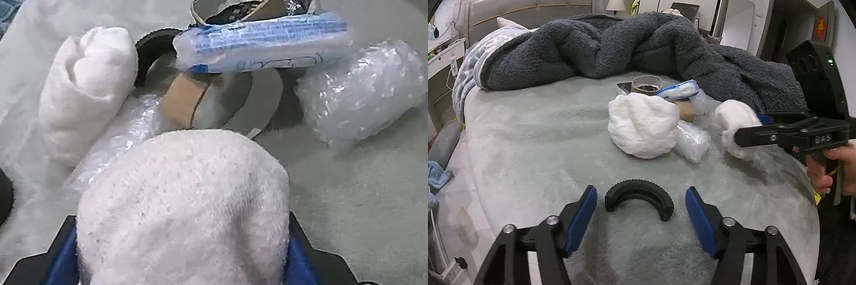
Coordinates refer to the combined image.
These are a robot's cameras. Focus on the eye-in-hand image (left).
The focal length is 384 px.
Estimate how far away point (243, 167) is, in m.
0.10
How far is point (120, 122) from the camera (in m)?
0.18
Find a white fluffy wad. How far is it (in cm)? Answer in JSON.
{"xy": [186, 234], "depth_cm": 9.2}
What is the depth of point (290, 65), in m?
0.15
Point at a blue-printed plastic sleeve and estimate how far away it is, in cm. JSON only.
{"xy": [260, 47], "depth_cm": 14.8}
